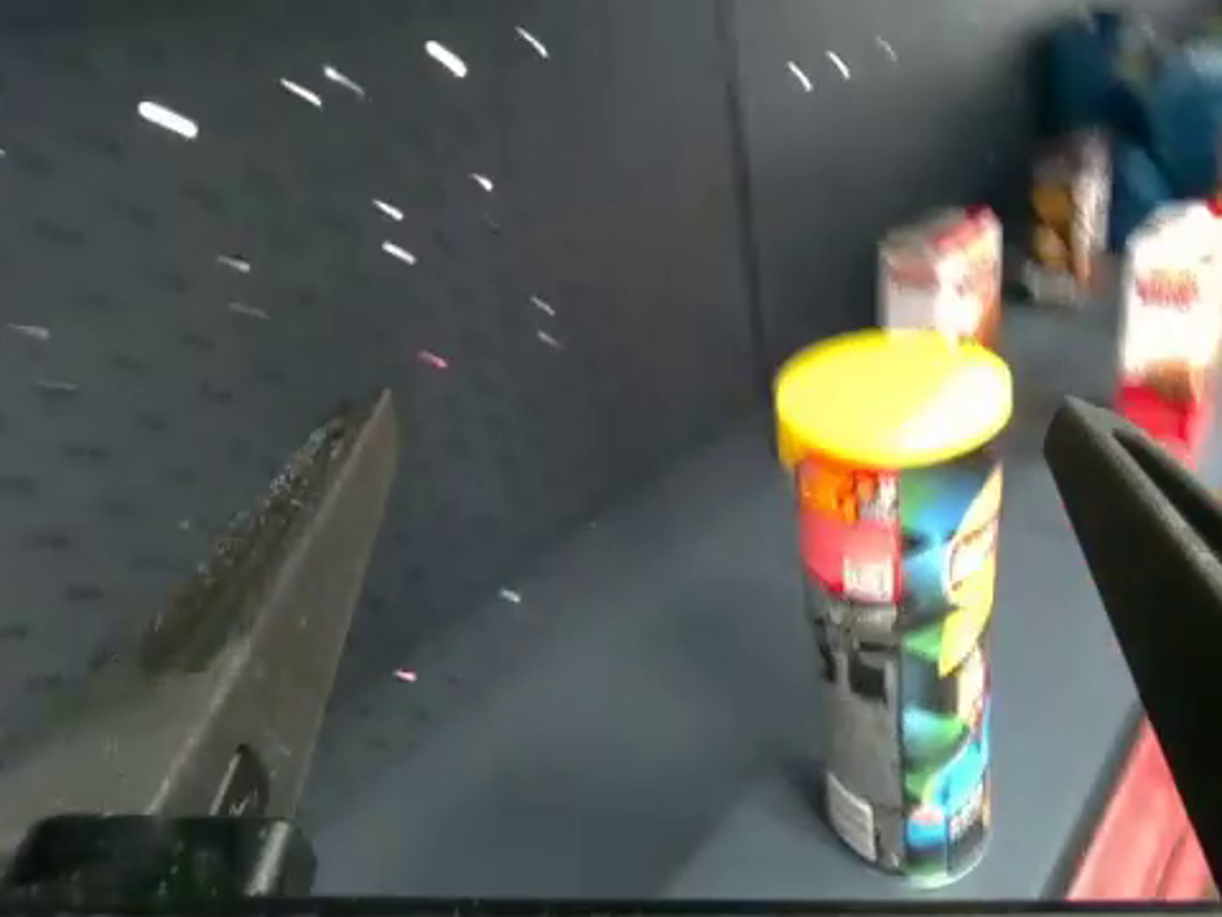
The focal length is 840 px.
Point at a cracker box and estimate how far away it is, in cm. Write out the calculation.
Pixel: (1073, 169)
Edges: (1034, 213), (1105, 222)
Size in the image = sqrt((1105 - 1034)^2 + (222 - 213)^2) = 72 px
True size ≈ 7.4 cm
Depth = focal length * true size / size in the image = 840 * 7.4 / 72 = 86.3 cm
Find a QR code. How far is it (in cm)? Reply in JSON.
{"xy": [869, 574], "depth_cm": 27.0}
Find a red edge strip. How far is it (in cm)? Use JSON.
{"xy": [1141, 862], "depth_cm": 35.9}
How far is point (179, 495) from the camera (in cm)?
34.2
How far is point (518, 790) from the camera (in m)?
0.40
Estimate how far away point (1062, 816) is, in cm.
36.6
